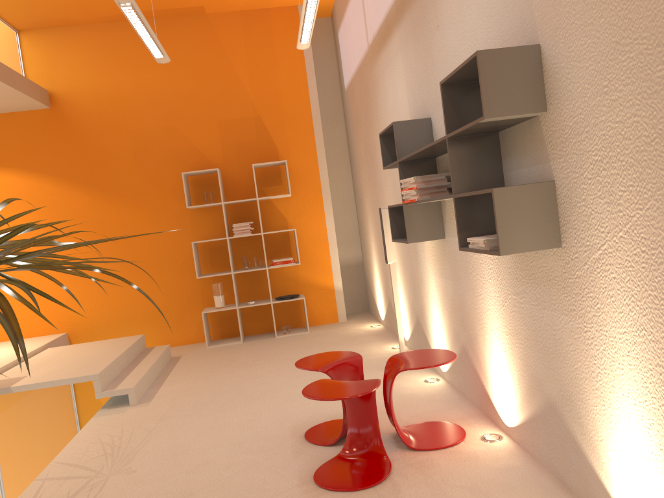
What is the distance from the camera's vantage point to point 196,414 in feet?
13.7

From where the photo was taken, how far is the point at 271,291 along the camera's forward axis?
697 cm

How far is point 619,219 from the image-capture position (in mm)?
1855

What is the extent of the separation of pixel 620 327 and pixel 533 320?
66 centimetres

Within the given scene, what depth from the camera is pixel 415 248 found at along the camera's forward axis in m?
4.59

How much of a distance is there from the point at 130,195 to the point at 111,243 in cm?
60

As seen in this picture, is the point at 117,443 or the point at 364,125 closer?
the point at 117,443

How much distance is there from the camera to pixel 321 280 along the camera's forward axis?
7.03m

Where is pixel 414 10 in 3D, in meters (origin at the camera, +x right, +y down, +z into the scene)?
(0.54, -1.56, 3.75)

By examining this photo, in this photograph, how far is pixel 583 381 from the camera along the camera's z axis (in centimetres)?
223

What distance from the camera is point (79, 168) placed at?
668cm

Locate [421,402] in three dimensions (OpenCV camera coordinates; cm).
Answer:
(59, 102, 381)

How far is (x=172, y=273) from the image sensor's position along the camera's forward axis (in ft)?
22.4

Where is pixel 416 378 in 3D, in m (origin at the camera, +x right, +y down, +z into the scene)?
(0.64, 0.98, 4.35)

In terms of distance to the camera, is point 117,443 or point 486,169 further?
point 117,443

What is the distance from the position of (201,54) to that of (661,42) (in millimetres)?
6000

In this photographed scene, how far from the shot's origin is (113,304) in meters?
6.78

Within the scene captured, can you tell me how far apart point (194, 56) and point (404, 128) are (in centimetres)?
400

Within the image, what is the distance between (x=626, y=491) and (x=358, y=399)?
1353 millimetres

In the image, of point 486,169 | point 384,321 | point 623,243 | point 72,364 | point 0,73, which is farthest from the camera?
point 384,321

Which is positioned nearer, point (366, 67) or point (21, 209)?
point (366, 67)

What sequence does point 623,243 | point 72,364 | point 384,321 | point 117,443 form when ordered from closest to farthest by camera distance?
point 623,243 < point 117,443 < point 72,364 < point 384,321

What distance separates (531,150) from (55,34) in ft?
20.2
